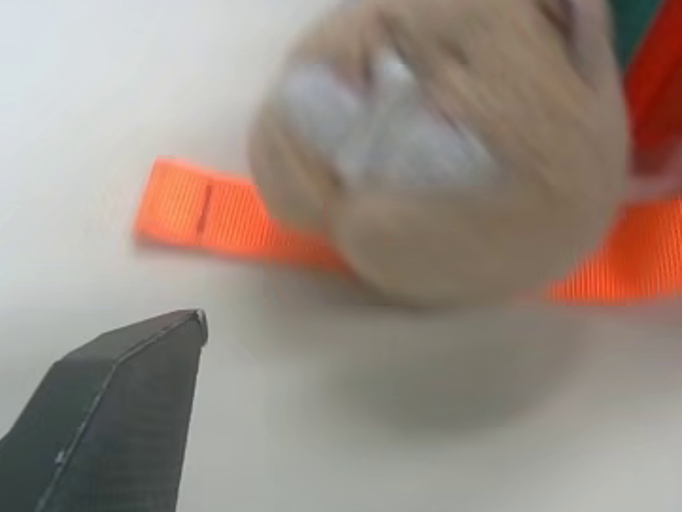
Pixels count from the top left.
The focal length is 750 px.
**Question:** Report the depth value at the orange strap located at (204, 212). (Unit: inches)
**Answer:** 7.4 inches, roughly.

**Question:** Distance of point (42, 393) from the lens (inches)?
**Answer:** Maybe 2.9 inches.

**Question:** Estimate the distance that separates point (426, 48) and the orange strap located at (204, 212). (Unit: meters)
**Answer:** The distance is about 0.083 meters.

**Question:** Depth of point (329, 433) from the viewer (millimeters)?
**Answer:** 153 millimeters from the camera.

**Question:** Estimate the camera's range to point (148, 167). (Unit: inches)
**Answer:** Somewhere near 7.7 inches.

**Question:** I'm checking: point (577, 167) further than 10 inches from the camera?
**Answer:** no

